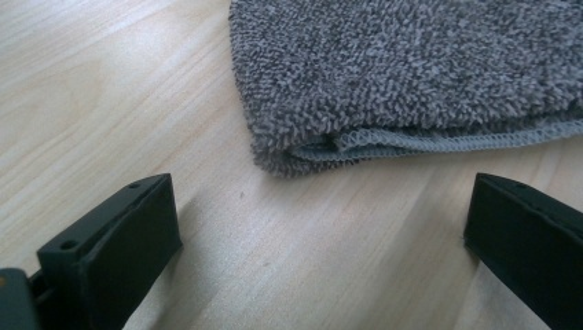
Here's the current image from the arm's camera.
| estimated 3D distance, the folded cloth at (425,76) to point (536,168) | 2.3 in |
| estimated 3D distance, point (447,245) to point (197,43) | 5.2 in |
| estimated 3D distance, point (200,136) to point (220,279) | 2.1 in |
| estimated 3D distance, point (462,312) to point (341,184) | 2.1 in |
| camera range to the folded cloth at (425,76) | 3.8 in |
| point (197,43) range from camera | 5.4 in |
